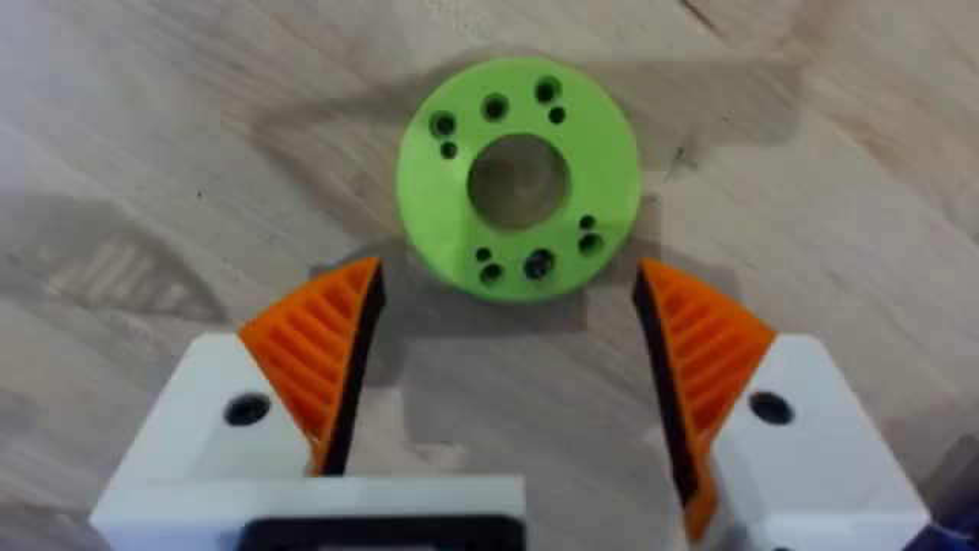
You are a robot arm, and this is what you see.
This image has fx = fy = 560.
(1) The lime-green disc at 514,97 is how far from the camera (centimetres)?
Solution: Around 19.4 cm.
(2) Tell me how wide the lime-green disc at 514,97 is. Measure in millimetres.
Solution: Around 87 mm.
